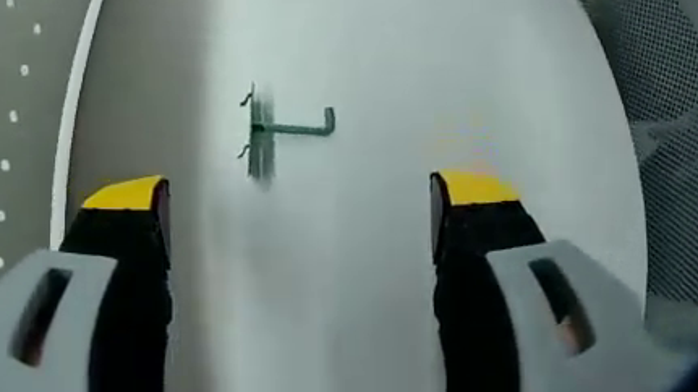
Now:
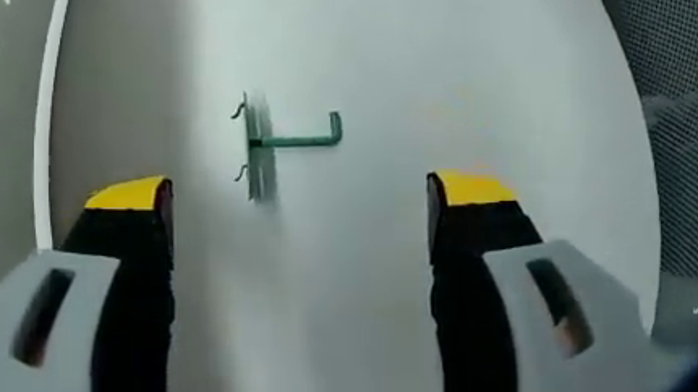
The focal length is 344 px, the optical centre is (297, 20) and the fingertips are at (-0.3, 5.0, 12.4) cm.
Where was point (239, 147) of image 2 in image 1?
[244, 132]
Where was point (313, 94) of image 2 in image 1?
[315, 94]
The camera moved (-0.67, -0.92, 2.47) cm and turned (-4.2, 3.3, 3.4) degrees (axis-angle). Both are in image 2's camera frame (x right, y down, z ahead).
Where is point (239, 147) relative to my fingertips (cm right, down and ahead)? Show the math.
Match in image 1: (244, 132)
Lens distortion: small
With the camera's turn undone = (244, 132) rotated by (4.2, -3.3, -3.4) degrees = (231, 109)
Parallax in y = 109 - 147 = -38 px
Pixels from centre = 109 - 20 = 89 px
Depth = (focal length * move down - pixels from centre * move ahead) / parallax = (344 * (-0.92) - 89 * 2.47) / (-38) = (-316.48 - 219.83) / (-38) = -536.31 / (-38) = 14.1 cm
Right of the camera ~ -2.5 cm
Down from the camera ~ 5.5 cm
Offset = (right, down, depth) - fingertips = (-2.5, 5.5, 14.1) - (-0.3, 5.0, 12.4) = (-2.2, 0.5, 1.7) cm
Would the fingertips close on that exact spot? no
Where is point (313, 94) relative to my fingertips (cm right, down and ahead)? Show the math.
Match in image 1: (315, 94)
Lens distortion: small
With the camera's turn undone = (315, 94) rotated by (4.2, -3.3, -3.4) degrees = (299, 67)
Parallax in y = 67 - 94 = -27 px
Pixels from centre = 67 - 20 = 47 px
Depth = (focal length * move down - pixels from centre * move ahead) / parallax = (344 * (-0.92) - 47 * 2.47) / (-27) = (-316.48 - 116.09) / (-27) = -432.57 / (-27) = 16.0 cm
Right of the camera = (x - centre x) * depth / focal length = (313 - 297) * 16.0 / 344 = 0.7 cm
Down from the camera = (y - centre y) * depth / focal length = (94 - 20) * 16.0 / 344 = 3.4 cm
Offset = (right, down, depth) - fingertips = (0.7, 3.4, 16.0) - (-0.3, 5.0, 12.4) = (1.0, -1.6, 3.6) cm
Would the fingertips close on that exact spot? no
